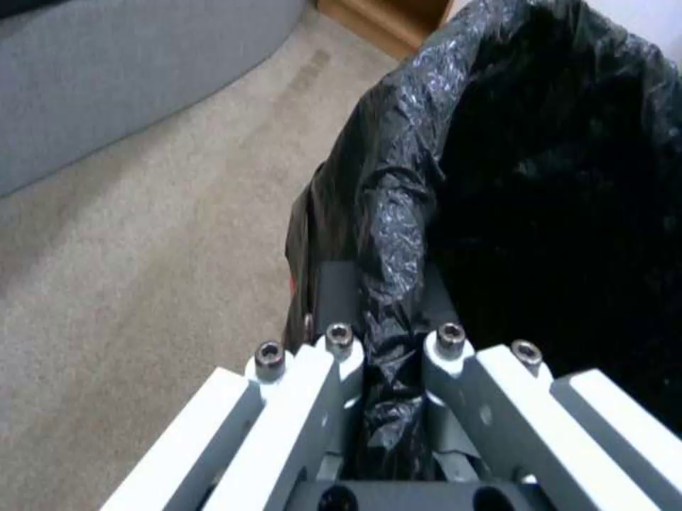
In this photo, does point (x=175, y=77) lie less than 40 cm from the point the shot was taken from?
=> No.
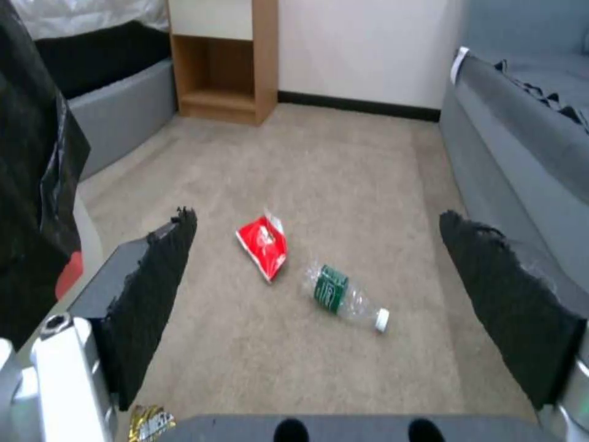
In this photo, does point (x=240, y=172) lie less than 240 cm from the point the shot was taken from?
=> Yes.
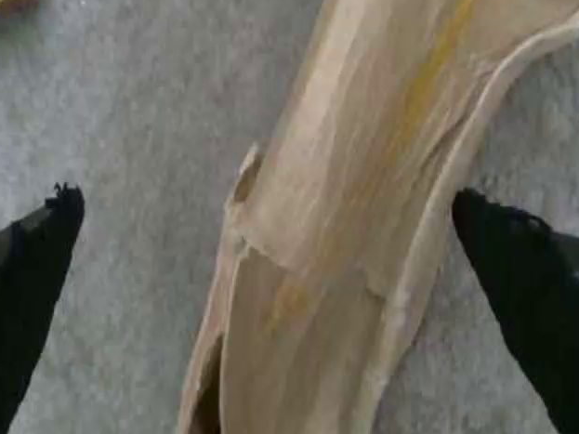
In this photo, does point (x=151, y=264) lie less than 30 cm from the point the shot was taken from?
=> Yes.
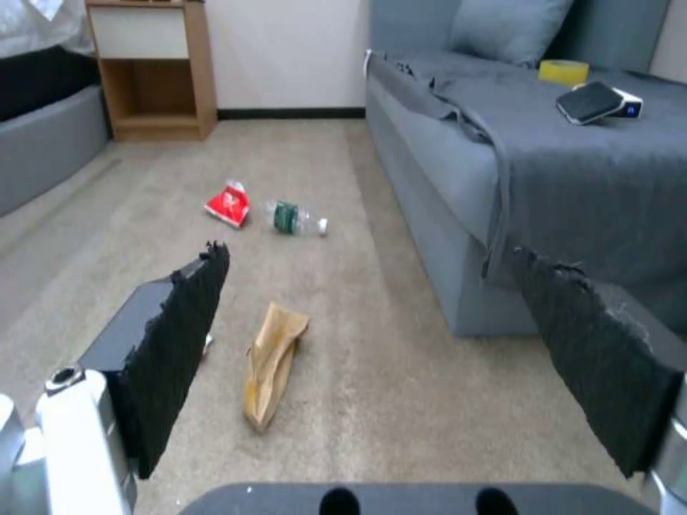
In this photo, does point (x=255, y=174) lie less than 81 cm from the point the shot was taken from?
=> No.
